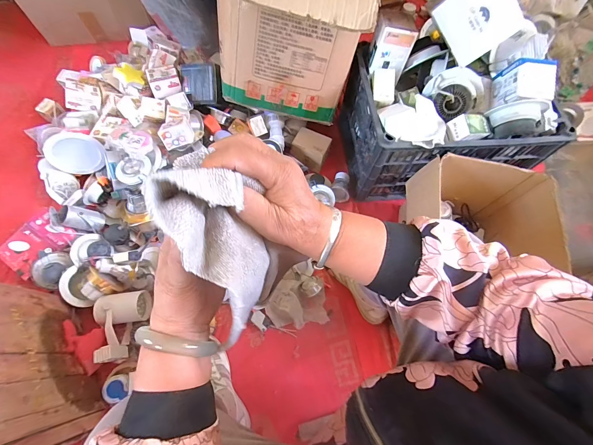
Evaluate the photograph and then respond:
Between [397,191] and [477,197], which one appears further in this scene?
[397,191]

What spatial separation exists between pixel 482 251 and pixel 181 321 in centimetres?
28.6

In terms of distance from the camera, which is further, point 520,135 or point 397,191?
point 397,191

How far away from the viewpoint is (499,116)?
71.0cm

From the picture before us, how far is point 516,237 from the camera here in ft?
2.62

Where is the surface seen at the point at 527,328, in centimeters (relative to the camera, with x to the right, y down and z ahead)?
(17.7, 8.1, 22.8)

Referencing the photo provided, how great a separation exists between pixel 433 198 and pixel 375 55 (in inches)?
15.60

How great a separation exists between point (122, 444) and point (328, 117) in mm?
827

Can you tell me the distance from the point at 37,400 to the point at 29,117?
0.96m

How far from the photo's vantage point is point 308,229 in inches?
9.86

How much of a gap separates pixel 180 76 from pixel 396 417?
978mm

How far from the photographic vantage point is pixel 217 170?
8.74 inches

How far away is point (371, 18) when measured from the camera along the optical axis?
57.2 centimetres

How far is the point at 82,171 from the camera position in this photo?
2.820 ft

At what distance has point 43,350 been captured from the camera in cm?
55.5

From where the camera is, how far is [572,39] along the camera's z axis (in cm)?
110.6

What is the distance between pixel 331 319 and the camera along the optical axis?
2.526 ft

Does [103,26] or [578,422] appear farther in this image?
[103,26]

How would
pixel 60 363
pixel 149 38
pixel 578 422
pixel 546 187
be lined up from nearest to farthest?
pixel 578 422 → pixel 60 363 → pixel 546 187 → pixel 149 38

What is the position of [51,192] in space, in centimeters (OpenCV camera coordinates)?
(-68.1, -8.4, 82.5)

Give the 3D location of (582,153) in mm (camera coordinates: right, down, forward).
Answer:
(998, -240, 1038)

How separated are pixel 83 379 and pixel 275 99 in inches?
31.25

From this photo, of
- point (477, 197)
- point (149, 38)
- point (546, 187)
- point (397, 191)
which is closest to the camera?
point (546, 187)
